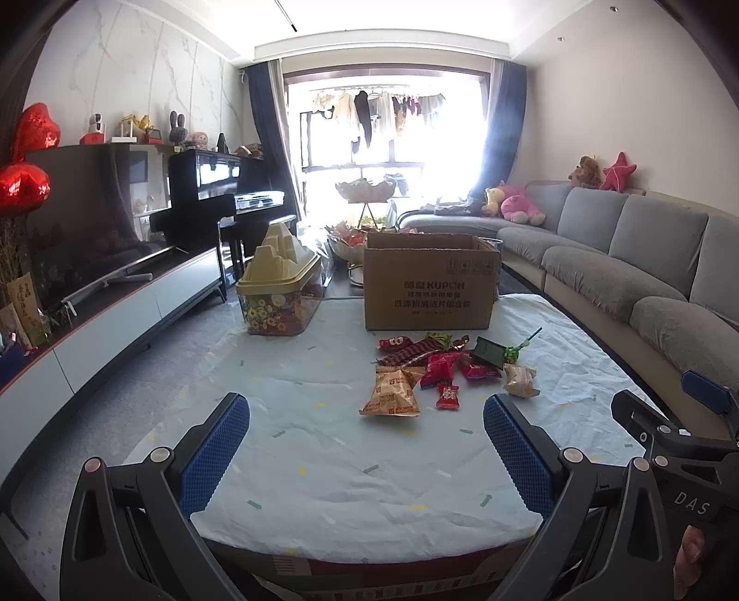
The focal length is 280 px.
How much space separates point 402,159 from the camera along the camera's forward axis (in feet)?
12.772

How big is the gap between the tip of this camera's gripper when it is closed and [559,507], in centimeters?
9.9

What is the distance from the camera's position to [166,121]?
1280 mm

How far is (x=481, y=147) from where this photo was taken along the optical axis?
2469 mm

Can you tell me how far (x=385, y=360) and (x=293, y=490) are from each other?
233 millimetres

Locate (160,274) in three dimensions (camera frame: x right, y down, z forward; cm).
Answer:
(-105.8, -20.6, 117.2)

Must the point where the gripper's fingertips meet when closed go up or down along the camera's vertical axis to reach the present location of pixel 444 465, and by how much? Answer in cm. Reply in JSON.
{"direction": "down", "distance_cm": 11.3}

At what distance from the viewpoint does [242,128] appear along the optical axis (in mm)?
2469

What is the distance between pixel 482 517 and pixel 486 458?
7.1 centimetres

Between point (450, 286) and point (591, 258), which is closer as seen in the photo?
point (450, 286)

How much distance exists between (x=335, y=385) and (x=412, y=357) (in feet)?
0.384

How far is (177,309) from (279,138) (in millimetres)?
2103

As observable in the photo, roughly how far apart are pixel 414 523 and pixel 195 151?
209.3cm

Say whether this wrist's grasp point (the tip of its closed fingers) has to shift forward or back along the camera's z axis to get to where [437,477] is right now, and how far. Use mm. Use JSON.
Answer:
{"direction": "forward", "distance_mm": 101}

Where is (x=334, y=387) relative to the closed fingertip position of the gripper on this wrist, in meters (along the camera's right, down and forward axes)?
(-0.042, 0.062, 0.237)

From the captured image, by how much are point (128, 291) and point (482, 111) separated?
3.597m

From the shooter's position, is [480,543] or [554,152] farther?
[554,152]

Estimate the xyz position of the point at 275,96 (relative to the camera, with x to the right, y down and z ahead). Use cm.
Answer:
(-95.1, -228.3, 221.5)

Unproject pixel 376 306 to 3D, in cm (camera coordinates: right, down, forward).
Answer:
(1.8, -1.4, 48.8)

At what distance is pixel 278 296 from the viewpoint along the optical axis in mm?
472

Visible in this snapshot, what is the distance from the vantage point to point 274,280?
46.6 cm

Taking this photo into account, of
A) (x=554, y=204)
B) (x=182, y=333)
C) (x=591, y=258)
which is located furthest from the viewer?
(x=554, y=204)

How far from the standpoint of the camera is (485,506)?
193mm

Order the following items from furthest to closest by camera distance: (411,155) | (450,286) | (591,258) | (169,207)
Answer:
(411,155), (169,207), (591,258), (450,286)

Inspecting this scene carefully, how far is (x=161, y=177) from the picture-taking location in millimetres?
1444

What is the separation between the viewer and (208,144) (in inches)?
74.06

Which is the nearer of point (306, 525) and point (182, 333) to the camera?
point (306, 525)
